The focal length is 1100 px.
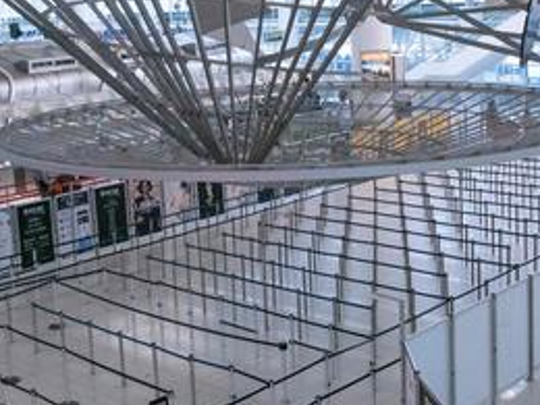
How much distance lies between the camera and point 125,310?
1811cm

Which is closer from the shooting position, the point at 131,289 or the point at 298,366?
the point at 298,366

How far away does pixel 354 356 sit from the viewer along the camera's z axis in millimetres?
15445

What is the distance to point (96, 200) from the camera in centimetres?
2178

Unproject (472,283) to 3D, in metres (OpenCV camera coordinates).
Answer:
(3.36, 1.35, 18.52)

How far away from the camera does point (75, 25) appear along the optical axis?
1266 centimetres

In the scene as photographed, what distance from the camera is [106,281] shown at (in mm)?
19856

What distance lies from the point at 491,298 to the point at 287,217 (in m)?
10.8

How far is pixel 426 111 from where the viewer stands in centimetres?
1766

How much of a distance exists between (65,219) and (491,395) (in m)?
10.5

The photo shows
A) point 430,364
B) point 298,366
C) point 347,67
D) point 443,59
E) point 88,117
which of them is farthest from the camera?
point 347,67

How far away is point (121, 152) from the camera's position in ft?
46.0

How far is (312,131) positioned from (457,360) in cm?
610

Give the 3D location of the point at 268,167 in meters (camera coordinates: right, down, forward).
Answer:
(-0.01, -0.37, 11.50)

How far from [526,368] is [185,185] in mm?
11167

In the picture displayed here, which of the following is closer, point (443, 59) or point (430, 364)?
point (430, 364)

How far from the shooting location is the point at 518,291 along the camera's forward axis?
13522 millimetres

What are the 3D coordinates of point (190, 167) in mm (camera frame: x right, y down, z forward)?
(-854, -376, 11628)

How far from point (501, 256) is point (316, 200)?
5.76m

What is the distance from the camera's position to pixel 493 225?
22274 mm

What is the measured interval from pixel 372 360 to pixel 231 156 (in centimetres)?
311

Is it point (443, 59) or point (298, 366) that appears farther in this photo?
point (443, 59)

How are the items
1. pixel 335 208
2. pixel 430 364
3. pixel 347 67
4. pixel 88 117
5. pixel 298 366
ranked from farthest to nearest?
1. pixel 347 67
2. pixel 335 208
3. pixel 88 117
4. pixel 298 366
5. pixel 430 364
